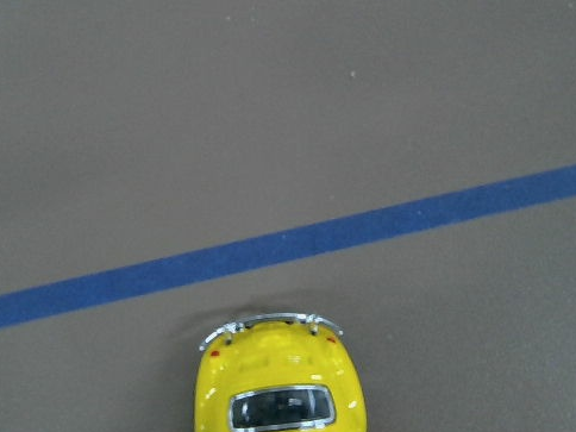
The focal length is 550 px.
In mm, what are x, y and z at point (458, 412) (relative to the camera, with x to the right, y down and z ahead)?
(52, 60, 170)

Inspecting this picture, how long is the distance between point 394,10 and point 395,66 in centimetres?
2.0

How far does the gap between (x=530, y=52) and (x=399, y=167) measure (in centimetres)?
6.1

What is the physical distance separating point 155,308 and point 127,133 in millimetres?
59

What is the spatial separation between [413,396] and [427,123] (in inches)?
3.46

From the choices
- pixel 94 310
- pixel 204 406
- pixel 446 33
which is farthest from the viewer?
pixel 446 33

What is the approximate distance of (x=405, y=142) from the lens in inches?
7.23

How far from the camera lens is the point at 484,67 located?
18.9 centimetres

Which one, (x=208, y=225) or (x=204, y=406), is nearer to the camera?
(x=204, y=406)

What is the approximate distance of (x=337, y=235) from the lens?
177mm

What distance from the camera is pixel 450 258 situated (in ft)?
0.583

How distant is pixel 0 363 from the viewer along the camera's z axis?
0.544 feet

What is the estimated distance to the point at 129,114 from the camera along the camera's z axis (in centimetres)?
18.2

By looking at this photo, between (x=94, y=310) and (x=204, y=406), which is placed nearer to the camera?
(x=204, y=406)

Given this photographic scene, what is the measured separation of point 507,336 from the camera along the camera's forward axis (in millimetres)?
174

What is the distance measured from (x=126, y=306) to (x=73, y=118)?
6.6 cm

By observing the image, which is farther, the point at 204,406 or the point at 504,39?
the point at 504,39

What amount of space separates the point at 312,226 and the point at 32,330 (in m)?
0.094

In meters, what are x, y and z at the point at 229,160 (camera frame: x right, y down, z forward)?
(-0.019, -0.018, 0.180)

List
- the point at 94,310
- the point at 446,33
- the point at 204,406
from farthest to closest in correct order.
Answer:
1. the point at 446,33
2. the point at 94,310
3. the point at 204,406

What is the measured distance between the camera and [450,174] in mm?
182

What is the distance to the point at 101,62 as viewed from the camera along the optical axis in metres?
0.184

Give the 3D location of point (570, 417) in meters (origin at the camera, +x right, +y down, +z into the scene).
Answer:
(0.086, 0.062, 0.171)
